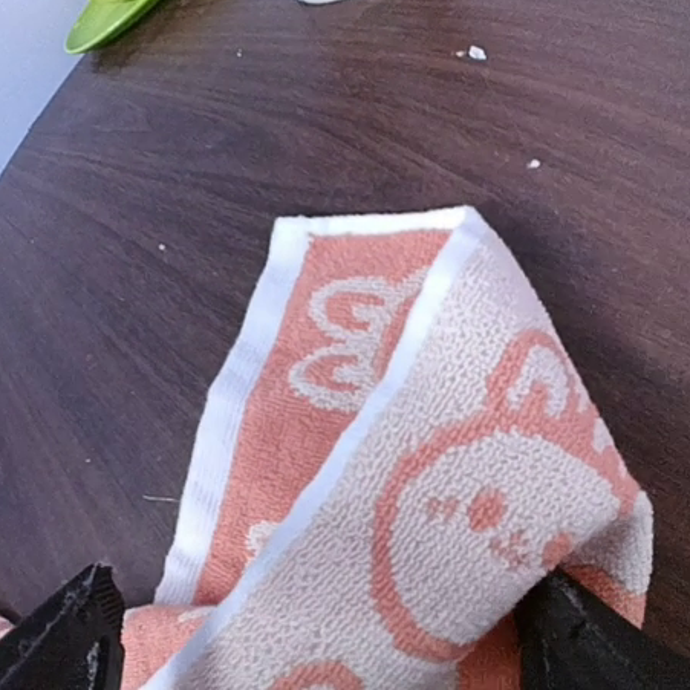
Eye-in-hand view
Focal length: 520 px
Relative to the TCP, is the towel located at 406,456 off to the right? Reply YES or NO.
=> YES
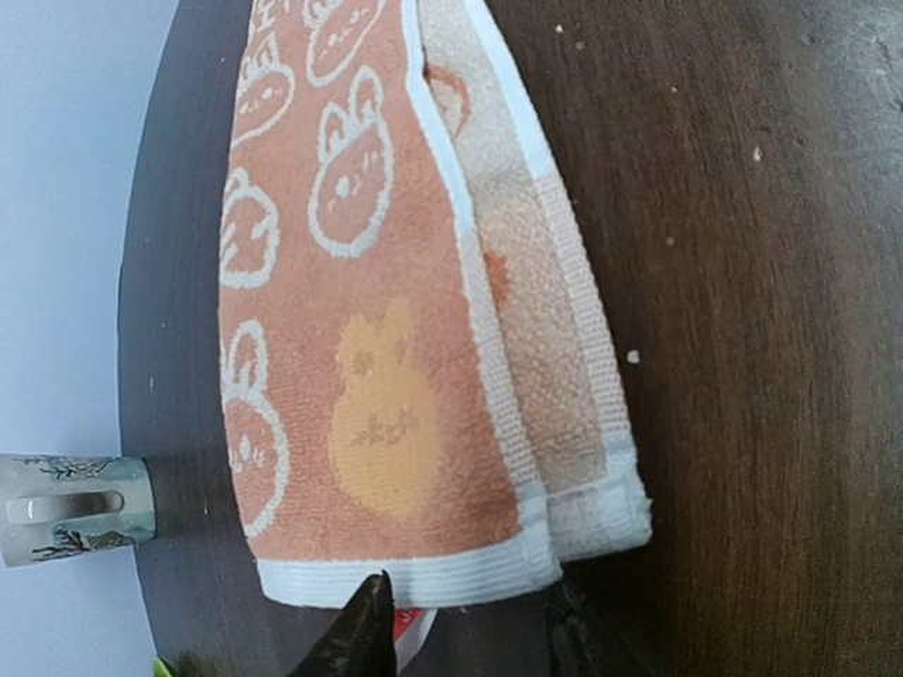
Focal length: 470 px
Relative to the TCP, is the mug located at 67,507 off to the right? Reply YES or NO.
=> NO
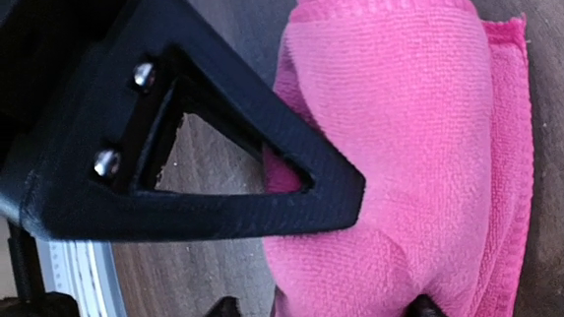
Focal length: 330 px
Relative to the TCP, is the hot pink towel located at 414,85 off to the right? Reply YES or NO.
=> YES
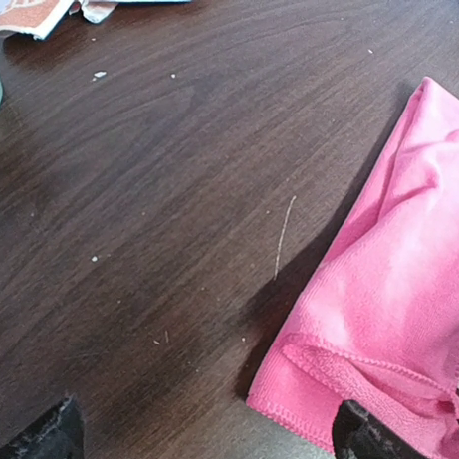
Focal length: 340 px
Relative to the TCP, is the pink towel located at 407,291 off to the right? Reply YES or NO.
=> YES
